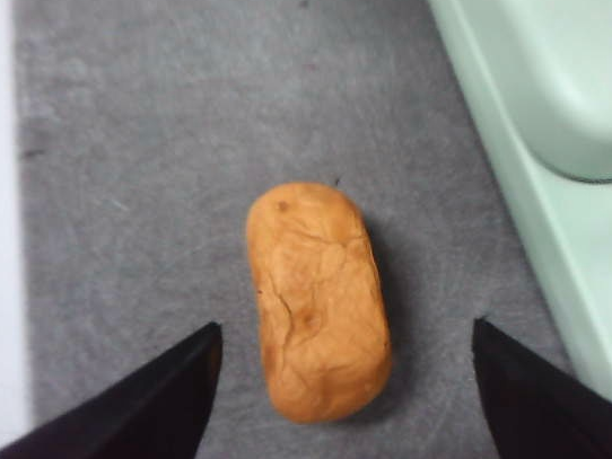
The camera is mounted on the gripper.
(1) If we only count the gripper's forward direction, how far is the potato from the fingertips?
Options: 2.2 cm | 4.2 cm | 7.9 cm
Solution: 4.2 cm
(2) How much left-right adjustment before the fingers are lined up with the potato?
Solution: Left by 0.9 cm.
